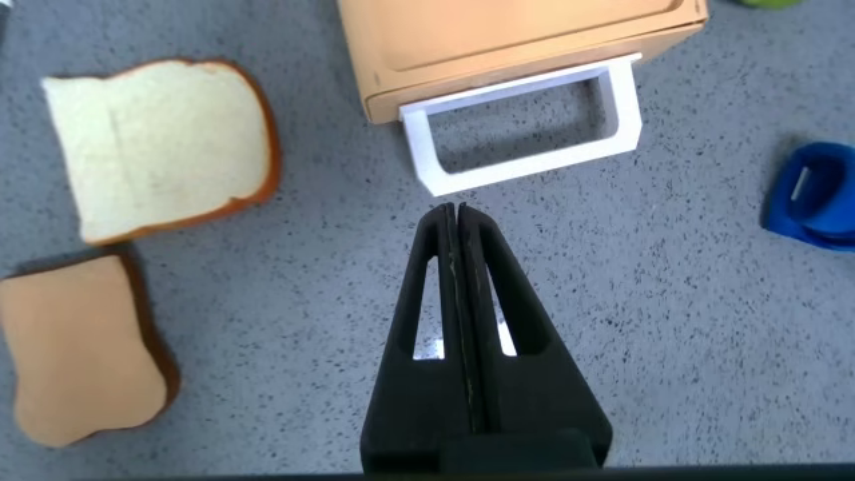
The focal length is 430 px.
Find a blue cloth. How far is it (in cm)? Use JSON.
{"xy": [815, 198], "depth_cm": 29.9}
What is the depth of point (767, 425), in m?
0.33
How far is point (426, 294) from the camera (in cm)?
31.0
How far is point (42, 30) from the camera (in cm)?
28.7
